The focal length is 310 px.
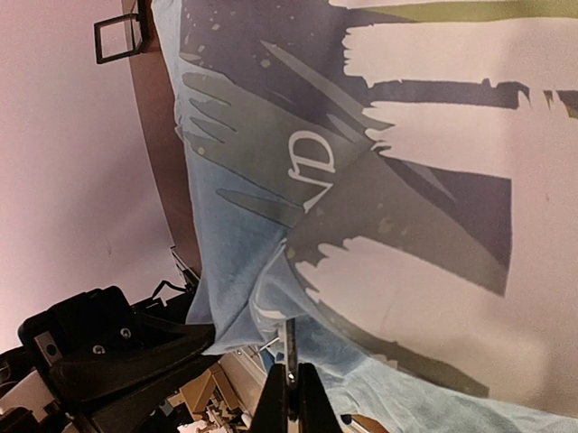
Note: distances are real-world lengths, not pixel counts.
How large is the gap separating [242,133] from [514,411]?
15.2 cm

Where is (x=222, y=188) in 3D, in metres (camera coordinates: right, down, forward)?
(-0.026, -0.009, 0.111)

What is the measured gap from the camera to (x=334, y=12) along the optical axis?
87mm

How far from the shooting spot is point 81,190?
1.670ft

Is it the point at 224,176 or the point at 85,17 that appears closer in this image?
the point at 224,176

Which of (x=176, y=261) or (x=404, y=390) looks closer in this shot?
(x=404, y=390)

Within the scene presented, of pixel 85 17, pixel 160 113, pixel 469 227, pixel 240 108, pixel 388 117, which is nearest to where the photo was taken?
pixel 469 227

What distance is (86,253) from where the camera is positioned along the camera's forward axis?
0.532m

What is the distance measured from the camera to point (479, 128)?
65mm

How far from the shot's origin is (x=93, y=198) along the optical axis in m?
0.524

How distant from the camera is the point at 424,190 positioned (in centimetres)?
7.5

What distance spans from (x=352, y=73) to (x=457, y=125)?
0.039m

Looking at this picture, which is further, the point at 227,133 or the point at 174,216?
the point at 174,216

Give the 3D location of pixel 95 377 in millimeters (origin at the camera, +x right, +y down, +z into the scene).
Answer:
(-83, 68, 97)

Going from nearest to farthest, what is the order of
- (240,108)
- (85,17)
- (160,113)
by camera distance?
(240,108) → (160,113) → (85,17)

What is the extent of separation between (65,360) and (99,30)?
18.40 inches

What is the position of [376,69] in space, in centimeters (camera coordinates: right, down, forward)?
(2.5, -4.4, 8.5)

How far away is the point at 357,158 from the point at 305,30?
49mm

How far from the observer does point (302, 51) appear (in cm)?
9.7

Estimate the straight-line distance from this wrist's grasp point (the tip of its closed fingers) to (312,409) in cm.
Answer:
2.9

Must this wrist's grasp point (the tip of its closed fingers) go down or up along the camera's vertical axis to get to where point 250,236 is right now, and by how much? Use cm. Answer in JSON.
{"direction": "up", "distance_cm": 4.6}

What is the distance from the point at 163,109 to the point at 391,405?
382mm

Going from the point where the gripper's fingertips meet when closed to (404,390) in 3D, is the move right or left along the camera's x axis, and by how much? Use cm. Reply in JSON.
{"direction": "right", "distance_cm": 5.1}

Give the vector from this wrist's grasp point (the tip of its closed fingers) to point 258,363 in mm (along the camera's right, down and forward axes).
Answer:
(-47, 138, 271)

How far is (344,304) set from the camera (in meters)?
0.070

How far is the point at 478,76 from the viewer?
62 mm

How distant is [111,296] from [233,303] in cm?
9.4
